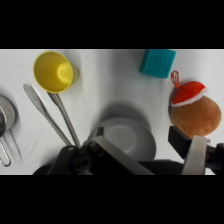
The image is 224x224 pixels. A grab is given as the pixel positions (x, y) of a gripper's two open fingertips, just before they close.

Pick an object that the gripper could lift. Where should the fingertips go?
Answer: [[40, 117], [55, 113]]

